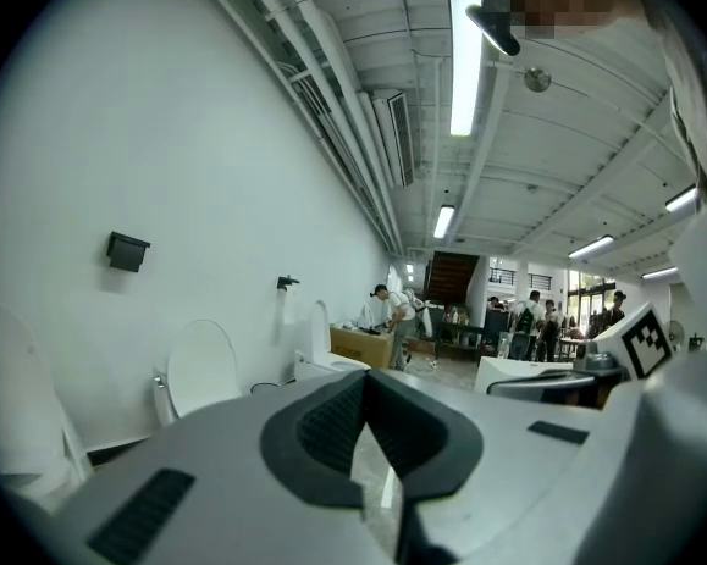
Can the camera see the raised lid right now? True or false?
True.
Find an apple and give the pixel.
No apple in this image.
